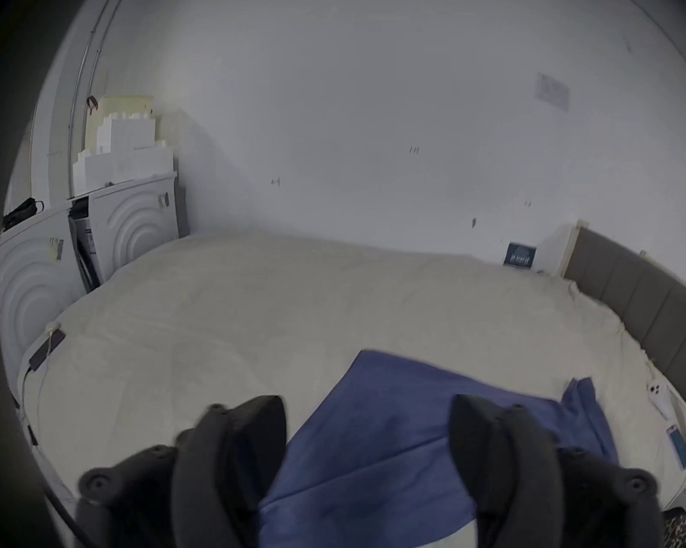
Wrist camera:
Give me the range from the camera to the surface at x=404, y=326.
Around 55.5 cm.
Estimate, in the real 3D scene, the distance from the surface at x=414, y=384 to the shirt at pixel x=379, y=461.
Around 16.3 cm.
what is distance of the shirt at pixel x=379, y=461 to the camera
Around 26.7 cm.
